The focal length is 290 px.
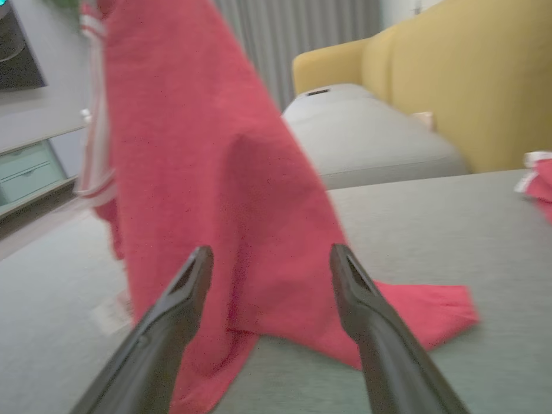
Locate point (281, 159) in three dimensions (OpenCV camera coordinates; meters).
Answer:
(0.003, -0.029, 0.182)

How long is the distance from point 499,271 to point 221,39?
26.8 centimetres

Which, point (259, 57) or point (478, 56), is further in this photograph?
point (259, 57)

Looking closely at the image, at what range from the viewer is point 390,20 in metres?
2.903

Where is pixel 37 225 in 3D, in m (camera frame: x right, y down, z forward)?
(-1.615, 0.120, 1.881)

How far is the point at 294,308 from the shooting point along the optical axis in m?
0.193

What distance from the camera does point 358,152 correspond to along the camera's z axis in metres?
0.696

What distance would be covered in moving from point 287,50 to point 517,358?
3933 millimetres

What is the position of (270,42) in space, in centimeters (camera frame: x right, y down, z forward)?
(-7.2, -194.9, 356.9)

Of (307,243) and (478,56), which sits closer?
(307,243)

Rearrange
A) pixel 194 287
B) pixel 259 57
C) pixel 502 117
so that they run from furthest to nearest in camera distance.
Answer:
pixel 259 57, pixel 502 117, pixel 194 287

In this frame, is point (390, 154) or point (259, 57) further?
point (259, 57)

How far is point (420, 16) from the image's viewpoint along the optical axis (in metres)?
1.154

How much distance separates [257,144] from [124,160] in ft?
0.272

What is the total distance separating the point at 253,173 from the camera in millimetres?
184

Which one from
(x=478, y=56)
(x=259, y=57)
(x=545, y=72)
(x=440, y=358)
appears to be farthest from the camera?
(x=259, y=57)

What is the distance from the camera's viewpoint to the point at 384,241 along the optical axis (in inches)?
11.40

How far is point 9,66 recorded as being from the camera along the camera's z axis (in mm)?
2181

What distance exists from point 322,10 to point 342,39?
37.4cm

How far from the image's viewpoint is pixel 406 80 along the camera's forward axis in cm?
122.2

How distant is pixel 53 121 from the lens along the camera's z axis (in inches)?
103.15

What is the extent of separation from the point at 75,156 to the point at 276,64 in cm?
248.5

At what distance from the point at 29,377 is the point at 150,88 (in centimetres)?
25.9
